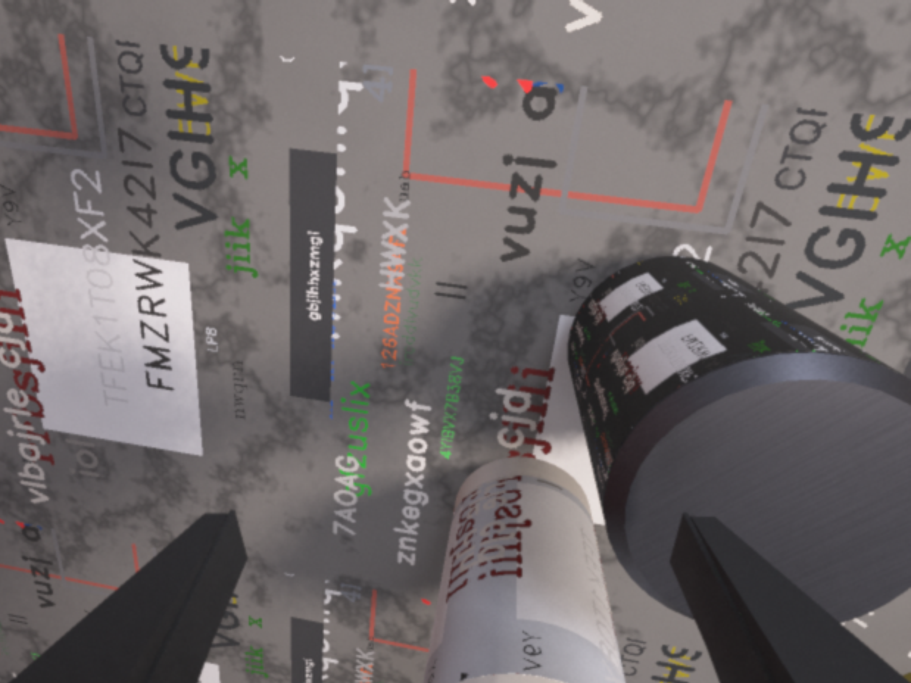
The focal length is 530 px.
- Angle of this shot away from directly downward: 21°
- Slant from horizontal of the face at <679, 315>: 90°
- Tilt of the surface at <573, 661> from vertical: 0°
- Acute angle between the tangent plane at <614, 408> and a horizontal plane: 90°
